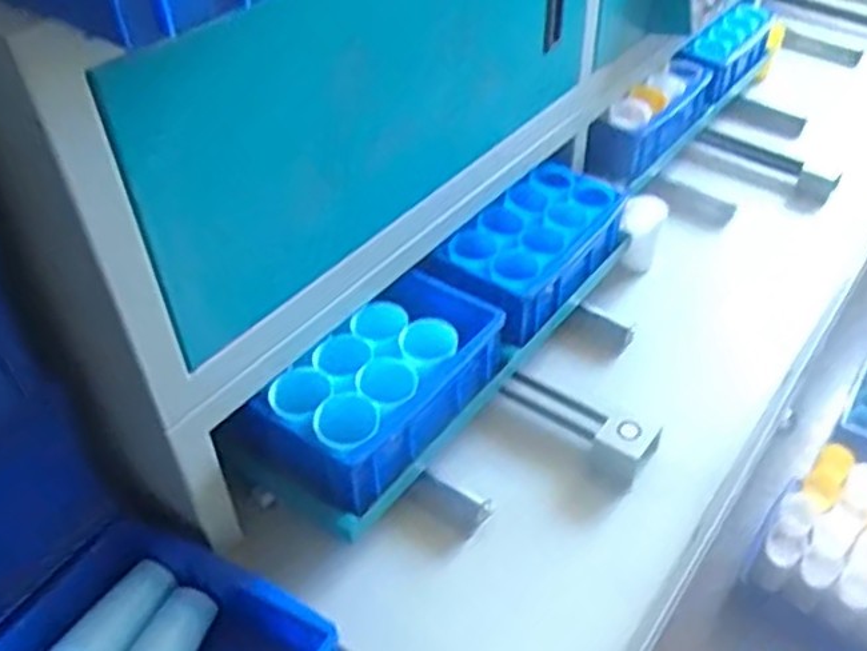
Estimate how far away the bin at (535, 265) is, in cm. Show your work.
Opposite edges: (596, 177), (481, 299)
Real span ≈ 22.3 cm
Apparent span = √((596 - 481)² + (299 - 177)²) = 168 px
Focal length ≈ 840 px
Depth = focal length · real span / apparent span = 840 · 22.3 / 168 = 111.5 cm
